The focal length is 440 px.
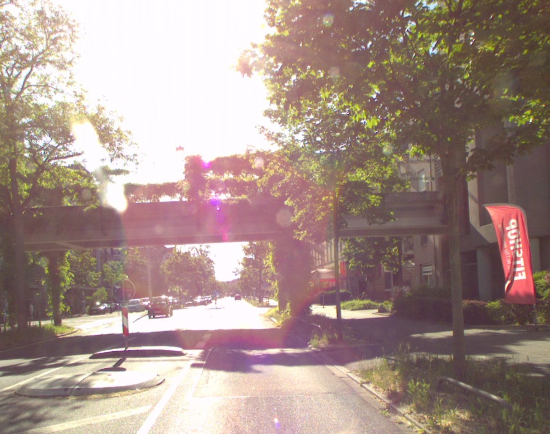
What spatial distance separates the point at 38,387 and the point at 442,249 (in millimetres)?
26237

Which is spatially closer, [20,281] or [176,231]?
[20,281]

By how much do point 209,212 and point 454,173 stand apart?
1655 cm

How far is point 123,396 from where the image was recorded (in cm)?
627

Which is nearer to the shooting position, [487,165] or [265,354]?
[487,165]

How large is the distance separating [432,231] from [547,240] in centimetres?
1105

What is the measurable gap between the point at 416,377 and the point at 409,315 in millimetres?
12438

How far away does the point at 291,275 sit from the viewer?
2148 cm

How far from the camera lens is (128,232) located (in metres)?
22.2

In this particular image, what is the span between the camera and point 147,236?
22.2 m

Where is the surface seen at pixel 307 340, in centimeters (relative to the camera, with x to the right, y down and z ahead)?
(92, 360, 1275)

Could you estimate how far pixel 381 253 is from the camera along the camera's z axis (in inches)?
1483

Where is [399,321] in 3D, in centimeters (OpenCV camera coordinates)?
(468, 398, 1687)

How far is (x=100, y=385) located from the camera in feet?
21.5

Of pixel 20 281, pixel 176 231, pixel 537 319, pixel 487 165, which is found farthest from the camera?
pixel 176 231

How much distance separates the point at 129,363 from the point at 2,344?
7979 millimetres

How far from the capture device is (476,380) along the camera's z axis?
5747 mm

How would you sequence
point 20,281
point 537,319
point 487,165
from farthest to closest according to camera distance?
point 20,281 > point 537,319 > point 487,165

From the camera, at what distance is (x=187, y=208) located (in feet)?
72.9

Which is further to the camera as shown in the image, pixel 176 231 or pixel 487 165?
pixel 176 231

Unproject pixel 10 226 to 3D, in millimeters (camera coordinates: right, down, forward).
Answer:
(-13172, 433, 20919)

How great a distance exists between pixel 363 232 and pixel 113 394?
22.0m

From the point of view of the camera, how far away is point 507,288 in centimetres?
1220
